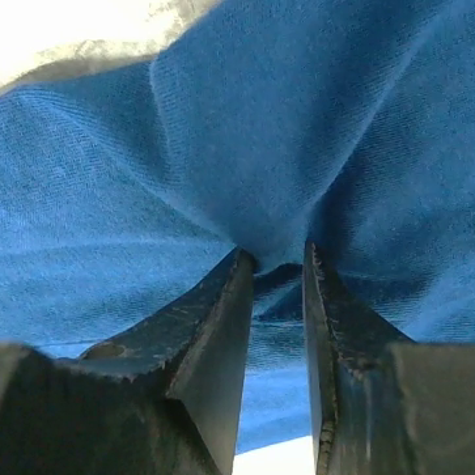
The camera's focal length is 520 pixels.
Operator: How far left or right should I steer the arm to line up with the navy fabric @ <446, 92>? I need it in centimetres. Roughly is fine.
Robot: right 4
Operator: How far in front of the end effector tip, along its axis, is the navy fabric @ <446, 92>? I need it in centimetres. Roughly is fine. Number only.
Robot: 2
